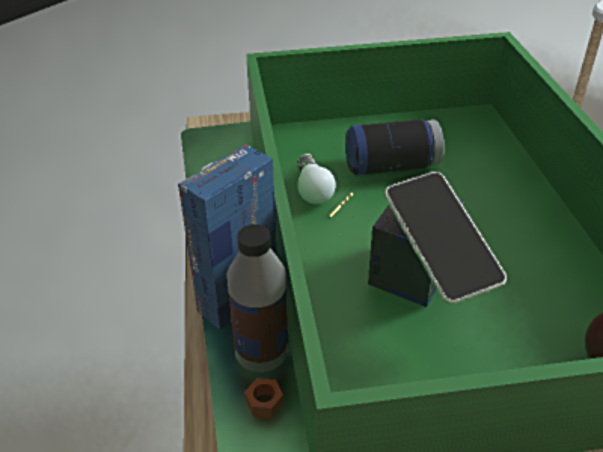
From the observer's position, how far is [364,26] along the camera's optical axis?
271.3cm

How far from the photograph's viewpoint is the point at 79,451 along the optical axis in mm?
1299

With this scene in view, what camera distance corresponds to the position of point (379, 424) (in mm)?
547

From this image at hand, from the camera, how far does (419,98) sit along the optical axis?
1049 mm

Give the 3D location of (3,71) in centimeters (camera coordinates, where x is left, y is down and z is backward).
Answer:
(111.1, -57.7, -245.4)

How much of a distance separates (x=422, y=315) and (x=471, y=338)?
0.06 metres

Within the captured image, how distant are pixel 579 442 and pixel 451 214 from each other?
0.789 ft

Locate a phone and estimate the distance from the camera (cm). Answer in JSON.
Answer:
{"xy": [445, 238], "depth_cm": 69.1}

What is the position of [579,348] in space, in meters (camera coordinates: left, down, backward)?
(-0.287, 0.126, -0.711)

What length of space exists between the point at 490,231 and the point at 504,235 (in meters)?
0.02

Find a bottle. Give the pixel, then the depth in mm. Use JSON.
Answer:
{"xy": [258, 302], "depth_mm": 624}

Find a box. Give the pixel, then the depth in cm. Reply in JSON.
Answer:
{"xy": [219, 220], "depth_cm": 64.4}

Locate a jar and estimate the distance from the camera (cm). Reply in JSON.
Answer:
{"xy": [394, 146], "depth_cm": 89.4}

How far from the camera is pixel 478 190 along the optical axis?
0.91 metres

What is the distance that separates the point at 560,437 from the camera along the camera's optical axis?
60.4 centimetres

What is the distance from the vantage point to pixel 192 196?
627 mm

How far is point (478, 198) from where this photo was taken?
898 mm
